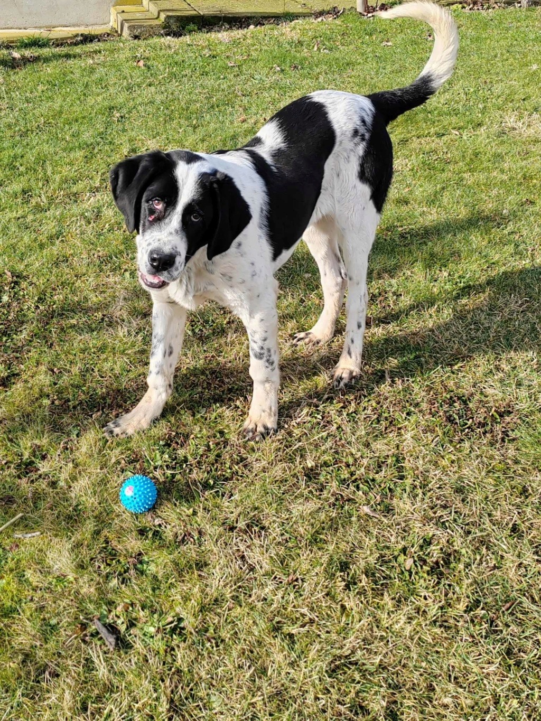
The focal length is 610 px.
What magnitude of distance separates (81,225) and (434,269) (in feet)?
9.40

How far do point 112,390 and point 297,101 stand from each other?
6.58 ft

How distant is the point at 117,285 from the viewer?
4.42 m

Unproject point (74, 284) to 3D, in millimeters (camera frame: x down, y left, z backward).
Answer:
(-549, 1427, -4422)

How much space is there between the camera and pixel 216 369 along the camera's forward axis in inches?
149

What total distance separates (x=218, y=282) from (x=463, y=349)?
182 centimetres

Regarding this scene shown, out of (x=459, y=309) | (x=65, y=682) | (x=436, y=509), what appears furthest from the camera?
(x=459, y=309)

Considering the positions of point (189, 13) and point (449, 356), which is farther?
point (189, 13)

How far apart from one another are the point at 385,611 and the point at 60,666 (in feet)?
4.27

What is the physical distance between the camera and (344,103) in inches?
134

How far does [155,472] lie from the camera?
312 centimetres

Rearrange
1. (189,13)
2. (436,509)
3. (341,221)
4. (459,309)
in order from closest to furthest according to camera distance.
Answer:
(436,509) < (341,221) < (459,309) < (189,13)

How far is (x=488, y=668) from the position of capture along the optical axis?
232 centimetres

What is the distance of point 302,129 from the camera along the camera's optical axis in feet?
10.8

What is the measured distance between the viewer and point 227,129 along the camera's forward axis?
21.1 ft

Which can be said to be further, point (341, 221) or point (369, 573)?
point (341, 221)

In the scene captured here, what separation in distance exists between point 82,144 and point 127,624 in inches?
202

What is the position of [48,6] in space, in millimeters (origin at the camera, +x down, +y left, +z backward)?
(-5728, 3587, -9844)

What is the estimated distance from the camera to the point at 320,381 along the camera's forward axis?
3.70 meters

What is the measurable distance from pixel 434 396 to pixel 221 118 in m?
4.54

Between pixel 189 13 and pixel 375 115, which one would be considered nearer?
pixel 375 115

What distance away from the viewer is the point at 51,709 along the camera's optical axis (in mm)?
2199

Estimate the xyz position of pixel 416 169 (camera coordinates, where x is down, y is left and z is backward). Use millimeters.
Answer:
(-1841, -1410, -5871)
